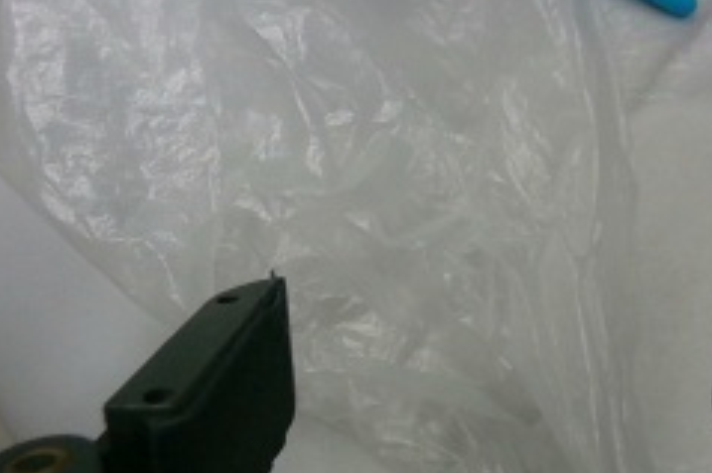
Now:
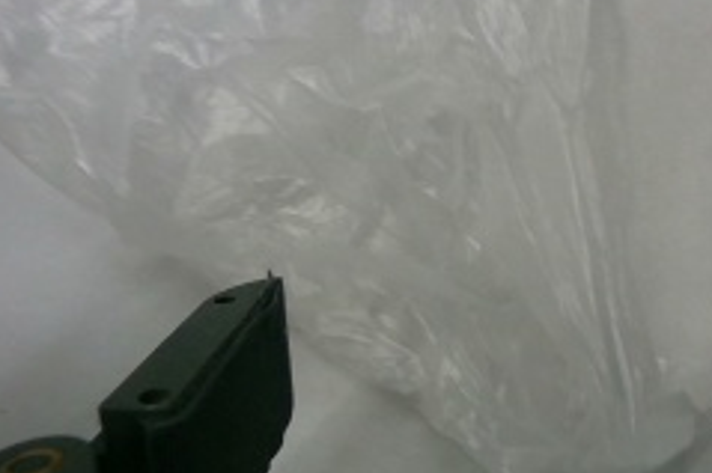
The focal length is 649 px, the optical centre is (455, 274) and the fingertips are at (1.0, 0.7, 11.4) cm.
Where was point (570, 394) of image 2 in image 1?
out of view
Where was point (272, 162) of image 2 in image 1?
[331, 281]
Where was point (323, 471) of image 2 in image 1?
out of view
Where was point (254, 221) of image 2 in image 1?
[316, 335]
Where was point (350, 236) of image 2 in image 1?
[399, 349]
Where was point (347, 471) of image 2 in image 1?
out of view
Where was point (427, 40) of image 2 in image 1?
[464, 181]
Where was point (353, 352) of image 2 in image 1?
[405, 456]
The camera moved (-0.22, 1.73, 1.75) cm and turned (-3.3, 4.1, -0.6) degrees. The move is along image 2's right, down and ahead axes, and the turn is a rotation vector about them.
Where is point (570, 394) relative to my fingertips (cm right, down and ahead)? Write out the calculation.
Match in image 1: out of view, so can't triangulate
Depth ≈ 12.7 cm
Right of the camera = (x − centre x) × depth / focal length = (570 − 455) × 12.7 / 649 = 2.3 cm
Down from the camera = (y − centre y) × depth / focal length = (394 − 274) × 12.7 / 649 = 2.3 cm
Offset = (right, down, depth) − fingertips = (2.3, 2.3, 12.7) − (1.0, 0.7, 11.4) = (1.3, 1.6, 1.3) cm
Would the fingertips close on that exact spot? no
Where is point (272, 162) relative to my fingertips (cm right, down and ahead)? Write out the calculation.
Match in image 1: (331, 281)
Lens distortion: small
With the camera's turn undone = (331, 281) rotated by (3.3, -4.1, 0.6) degrees = (282, 242)
Shift in y = 242 − 162 = 80 px
Pixels from centre = 242 − 274 = -32 px
Depth = (focal length × move down − pixels from centre × move ahead) / shift = (649 × 1.73 − (-32) × 1.75) / 80 = (1122.77 − (-56)) / 80 = 1178.77 / 80 = 14.7 cm
Right of the camera = (x − centre x) × depth / focal length = (272 − 455) × 14.7 / 649 = -4.1 cm
Down from the camera = (y − centre y) × depth / focal length = (162 − 274) × 14.7 / 649 = -2.5 cm
Offset = (right, down, depth) − fingertips = (-4.1, -2.5, 14.7) − (1.0, 0.7, 11.4) = (-5.1, -3.2, 3.3) cm
Would the fingertips close on that exact spot? no
